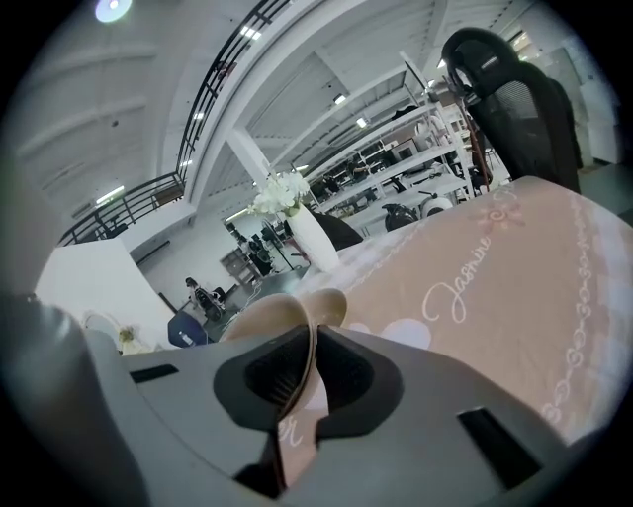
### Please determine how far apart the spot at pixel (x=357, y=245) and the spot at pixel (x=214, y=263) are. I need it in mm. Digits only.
4883

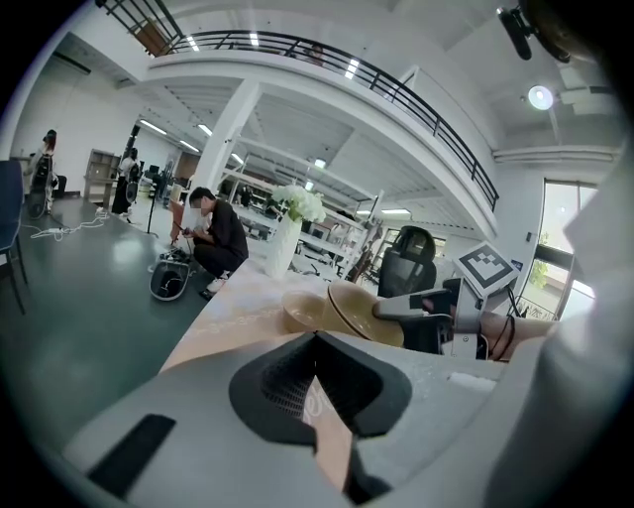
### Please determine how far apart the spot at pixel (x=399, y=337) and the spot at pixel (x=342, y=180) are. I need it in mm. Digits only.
1795

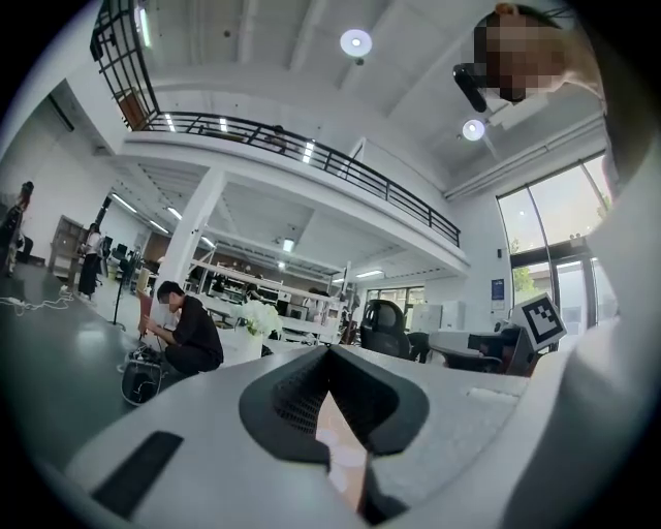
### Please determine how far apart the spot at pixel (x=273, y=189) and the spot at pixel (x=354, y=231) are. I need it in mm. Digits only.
1704

